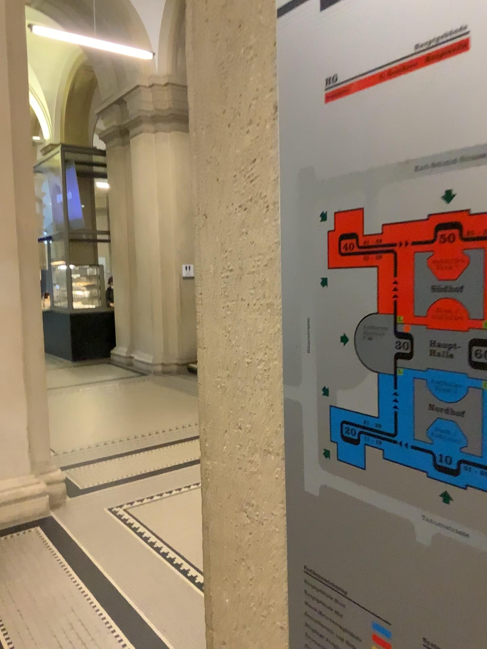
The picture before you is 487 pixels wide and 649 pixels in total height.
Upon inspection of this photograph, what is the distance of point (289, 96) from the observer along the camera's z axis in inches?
22.1

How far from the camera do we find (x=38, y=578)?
2.91 m

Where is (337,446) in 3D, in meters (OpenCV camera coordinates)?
(0.10, 0.13, 0.54)

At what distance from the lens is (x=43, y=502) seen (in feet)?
12.2

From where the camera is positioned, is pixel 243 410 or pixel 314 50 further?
pixel 243 410

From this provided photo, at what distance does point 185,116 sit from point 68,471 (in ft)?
12.8

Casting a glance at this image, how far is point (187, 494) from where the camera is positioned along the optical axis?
12.8 ft

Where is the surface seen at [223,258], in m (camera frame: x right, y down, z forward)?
(-0.02, -0.08, 0.70)

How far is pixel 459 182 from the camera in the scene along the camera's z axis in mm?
416

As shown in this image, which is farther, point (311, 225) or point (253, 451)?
point (253, 451)

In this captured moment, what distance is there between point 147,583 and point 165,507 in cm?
89

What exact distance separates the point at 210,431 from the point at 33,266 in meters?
3.31

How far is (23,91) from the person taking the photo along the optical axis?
3.66 metres

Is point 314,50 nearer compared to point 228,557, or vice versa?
point 314,50

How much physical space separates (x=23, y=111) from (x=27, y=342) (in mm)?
1560

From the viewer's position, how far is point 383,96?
0.47m

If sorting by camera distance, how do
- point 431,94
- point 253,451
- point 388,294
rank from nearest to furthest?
1. point 431,94
2. point 388,294
3. point 253,451

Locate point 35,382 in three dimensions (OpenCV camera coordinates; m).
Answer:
(-1.45, 0.46, 3.79)

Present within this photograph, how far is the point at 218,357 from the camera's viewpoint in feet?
2.37

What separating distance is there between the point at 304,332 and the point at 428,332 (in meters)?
0.15

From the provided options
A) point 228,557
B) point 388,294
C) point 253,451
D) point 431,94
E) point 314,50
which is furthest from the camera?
point 228,557

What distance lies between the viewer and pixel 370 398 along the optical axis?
1.67ft

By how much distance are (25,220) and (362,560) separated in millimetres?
3636
